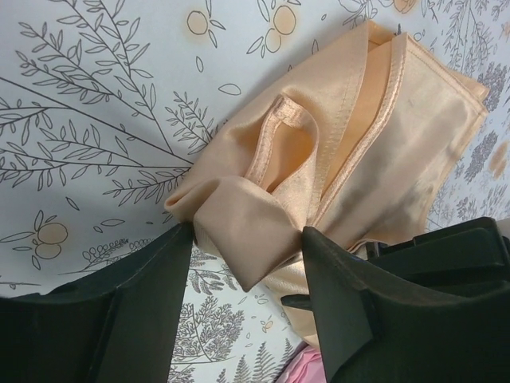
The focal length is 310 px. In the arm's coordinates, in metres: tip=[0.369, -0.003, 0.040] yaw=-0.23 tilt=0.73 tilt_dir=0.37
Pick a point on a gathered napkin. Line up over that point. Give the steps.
Gathered napkin: pixel (346, 149)
Spot straight below the gripper: (245, 232)
Gap right in the image ~ 0.064 m
Gap up in the image ~ 0.028 m
Image right, in the arm's axes = (cos(yaw), sin(yaw)) = (cos(-0.23), sin(-0.23)) = (0.974, -0.228)
Image up, in the arm's axes = (-sin(yaw), cos(yaw)) = (0.228, 0.974)
Move = gap right * image right + gap up * image up = 0.064 * (0.974, -0.228) + 0.028 * (0.228, 0.974) = (0.069, 0.013) m
Goal = tip + move = (0.369, -0.003) + (0.069, 0.013) = (0.438, 0.010) m
Distance to move = sqrt(0.069**2 + 0.013**2) = 0.070 m
Lined up to begin with (within 0.02 m)? 0.070 >= 0.02, so no
